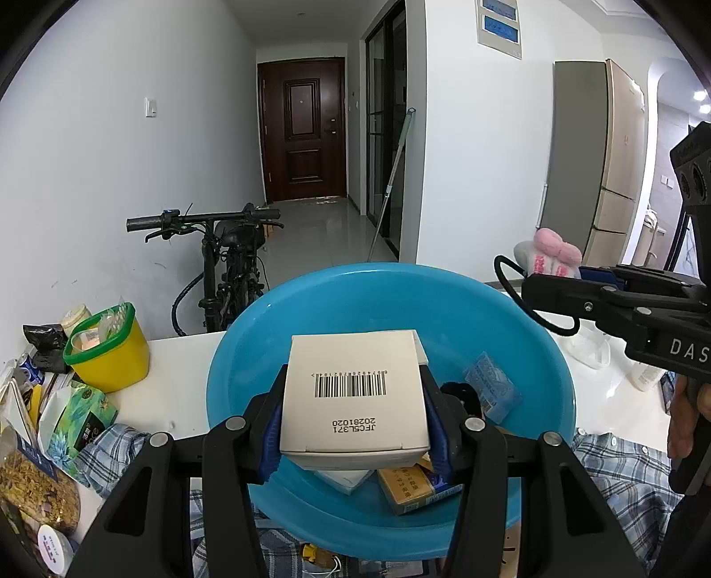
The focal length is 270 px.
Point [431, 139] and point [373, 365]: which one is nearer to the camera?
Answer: point [373, 365]
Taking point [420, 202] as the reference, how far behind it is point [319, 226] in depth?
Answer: 1.56 meters
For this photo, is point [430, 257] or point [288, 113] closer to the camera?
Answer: point [430, 257]
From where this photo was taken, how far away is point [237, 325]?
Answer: 0.27 meters
